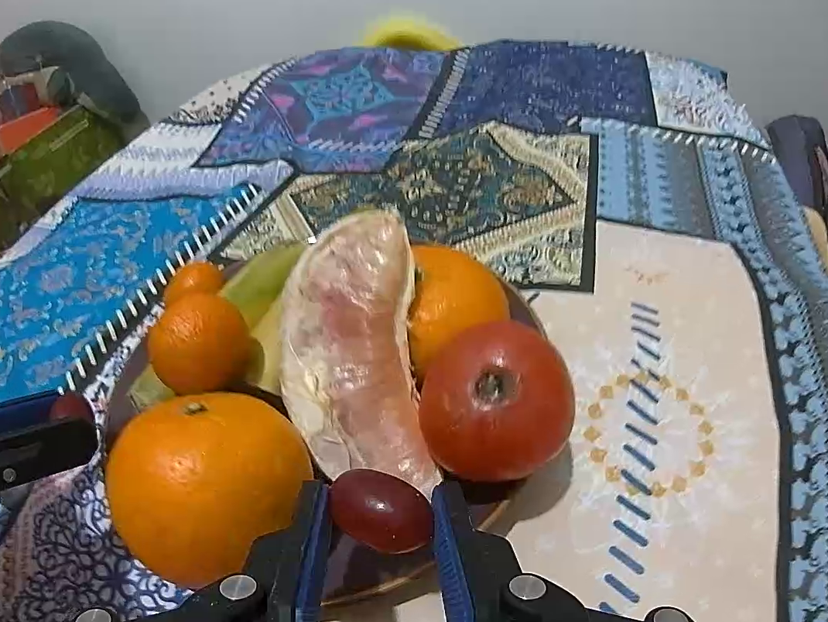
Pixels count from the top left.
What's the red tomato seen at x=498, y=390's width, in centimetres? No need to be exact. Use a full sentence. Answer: In reality, the red tomato seen at x=498, y=390 is 5 cm wide.
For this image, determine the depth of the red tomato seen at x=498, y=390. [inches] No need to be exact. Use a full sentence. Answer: The range from the camera to the red tomato seen at x=498, y=390 is 5 in.
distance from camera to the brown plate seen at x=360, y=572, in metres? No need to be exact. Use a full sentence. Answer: The depth of the brown plate seen at x=360, y=572 is 0.14 m.
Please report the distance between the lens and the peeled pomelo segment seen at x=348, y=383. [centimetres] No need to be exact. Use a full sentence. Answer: The camera sees the peeled pomelo segment seen at x=348, y=383 at a depth of 16 cm.
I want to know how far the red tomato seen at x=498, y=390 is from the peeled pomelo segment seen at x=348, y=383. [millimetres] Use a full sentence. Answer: The direct distance between the red tomato seen at x=498, y=390 and the peeled pomelo segment seen at x=348, y=383 works out to 52 mm.
